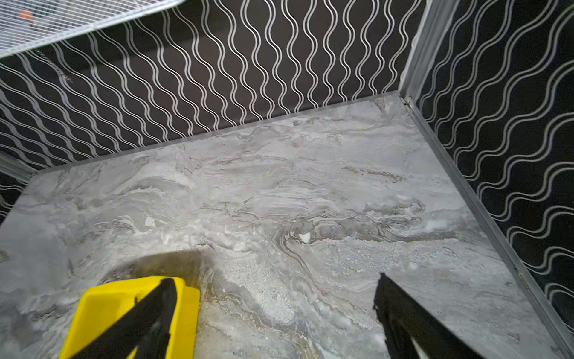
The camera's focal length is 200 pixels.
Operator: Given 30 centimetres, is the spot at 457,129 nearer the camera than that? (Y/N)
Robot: N
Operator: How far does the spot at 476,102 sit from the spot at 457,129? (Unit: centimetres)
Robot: about 6.9 centimetres
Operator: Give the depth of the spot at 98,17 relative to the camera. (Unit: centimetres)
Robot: about 27.1 centimetres
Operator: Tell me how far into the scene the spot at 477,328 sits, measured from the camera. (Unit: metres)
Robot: about 0.275 metres
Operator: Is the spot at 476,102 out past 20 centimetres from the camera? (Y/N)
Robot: Y
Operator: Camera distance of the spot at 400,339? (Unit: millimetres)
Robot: about 81 millimetres
